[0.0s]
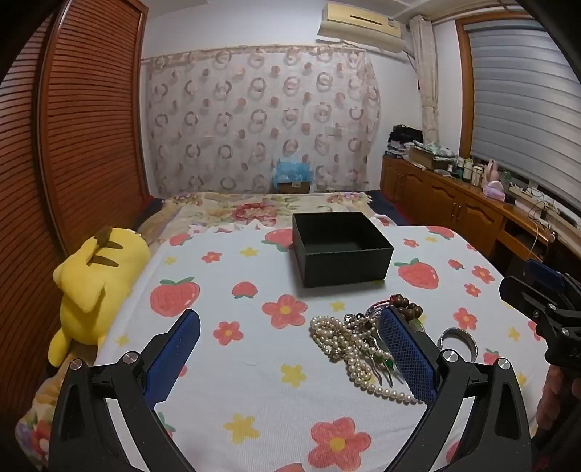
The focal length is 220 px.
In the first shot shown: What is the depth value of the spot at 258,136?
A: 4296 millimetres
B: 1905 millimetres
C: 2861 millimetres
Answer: B: 1905 millimetres
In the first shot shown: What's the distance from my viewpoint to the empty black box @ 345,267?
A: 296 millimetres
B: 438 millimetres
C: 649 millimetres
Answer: A: 296 millimetres
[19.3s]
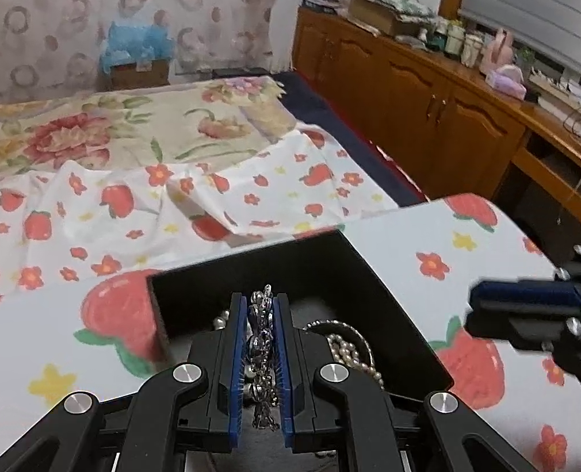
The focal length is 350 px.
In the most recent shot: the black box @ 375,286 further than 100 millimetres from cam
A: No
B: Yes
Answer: B: Yes
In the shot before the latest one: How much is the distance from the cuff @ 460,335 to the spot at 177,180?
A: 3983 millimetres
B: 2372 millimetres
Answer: B: 2372 millimetres
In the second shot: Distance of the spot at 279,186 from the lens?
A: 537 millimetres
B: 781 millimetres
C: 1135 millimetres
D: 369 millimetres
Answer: B: 781 millimetres
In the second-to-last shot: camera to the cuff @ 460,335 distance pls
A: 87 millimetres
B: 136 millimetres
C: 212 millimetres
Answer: C: 212 millimetres
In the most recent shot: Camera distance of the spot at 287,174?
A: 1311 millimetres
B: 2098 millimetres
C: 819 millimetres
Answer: C: 819 millimetres
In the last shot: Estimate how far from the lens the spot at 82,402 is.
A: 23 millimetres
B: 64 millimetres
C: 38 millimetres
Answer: B: 64 millimetres
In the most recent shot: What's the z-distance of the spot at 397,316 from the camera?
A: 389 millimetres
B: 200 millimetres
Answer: B: 200 millimetres
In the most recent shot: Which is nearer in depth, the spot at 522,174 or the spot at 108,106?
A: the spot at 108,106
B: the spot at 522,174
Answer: A: the spot at 108,106
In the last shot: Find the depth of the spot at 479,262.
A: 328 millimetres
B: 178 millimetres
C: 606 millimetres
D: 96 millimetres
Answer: A: 328 millimetres
